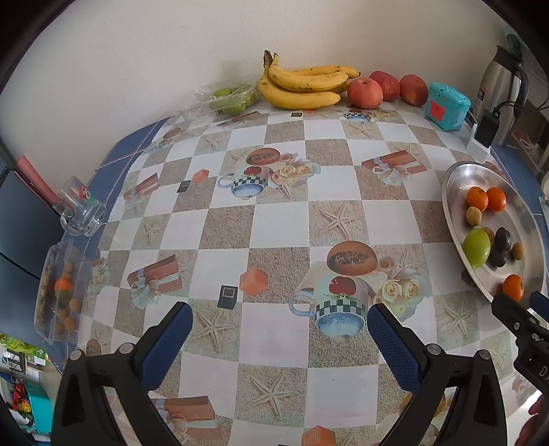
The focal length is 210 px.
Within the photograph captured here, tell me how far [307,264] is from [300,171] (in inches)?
5.46

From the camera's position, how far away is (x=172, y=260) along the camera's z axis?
250mm

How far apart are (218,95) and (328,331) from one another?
0.54m

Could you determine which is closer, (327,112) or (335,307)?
(335,307)

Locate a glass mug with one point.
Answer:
(81,209)

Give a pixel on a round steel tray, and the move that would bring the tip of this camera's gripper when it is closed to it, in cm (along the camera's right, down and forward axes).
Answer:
(453,213), offset (23.6, -7.3, 7.8)

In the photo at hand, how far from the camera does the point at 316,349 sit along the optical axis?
17.6 centimetres

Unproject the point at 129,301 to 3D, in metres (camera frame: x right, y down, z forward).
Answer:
(-0.207, 0.083, 0.233)

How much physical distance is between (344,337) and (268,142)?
304 millimetres

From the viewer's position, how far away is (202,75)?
40.5cm

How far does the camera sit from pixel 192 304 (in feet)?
0.71

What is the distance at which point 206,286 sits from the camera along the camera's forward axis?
0.739 ft

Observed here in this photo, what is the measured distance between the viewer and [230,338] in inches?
7.65

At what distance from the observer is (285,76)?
1.066 ft

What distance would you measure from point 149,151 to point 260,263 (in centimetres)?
41.4

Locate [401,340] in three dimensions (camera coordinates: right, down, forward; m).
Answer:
(0.052, 0.041, 0.070)

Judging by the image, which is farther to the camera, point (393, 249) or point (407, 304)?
point (393, 249)

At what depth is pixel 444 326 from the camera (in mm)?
157

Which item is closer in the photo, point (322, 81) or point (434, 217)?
point (434, 217)
